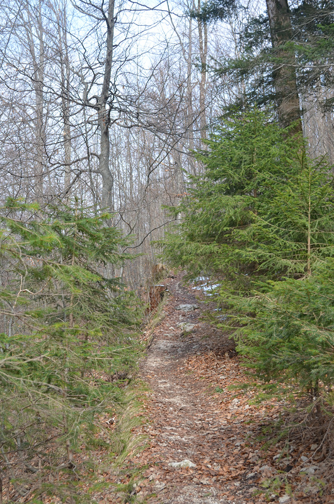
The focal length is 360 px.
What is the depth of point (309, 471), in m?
3.504
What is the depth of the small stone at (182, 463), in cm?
441.4
